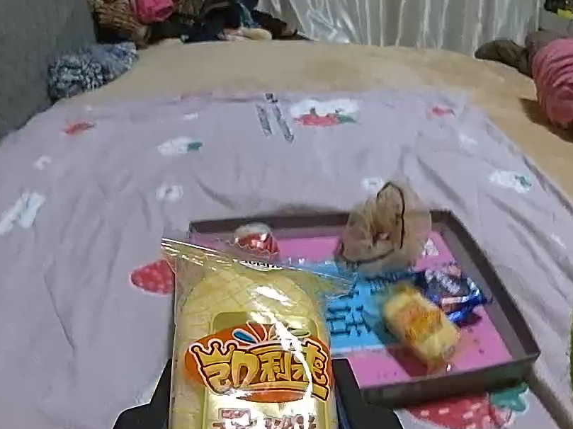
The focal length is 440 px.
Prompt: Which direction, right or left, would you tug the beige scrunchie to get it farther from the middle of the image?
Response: Right

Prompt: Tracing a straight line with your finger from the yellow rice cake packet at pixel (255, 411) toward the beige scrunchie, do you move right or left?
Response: Right

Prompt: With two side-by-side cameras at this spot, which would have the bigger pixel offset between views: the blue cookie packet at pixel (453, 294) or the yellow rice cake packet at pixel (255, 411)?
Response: The yellow rice cake packet

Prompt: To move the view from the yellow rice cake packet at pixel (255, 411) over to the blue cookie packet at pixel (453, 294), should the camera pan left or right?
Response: Right

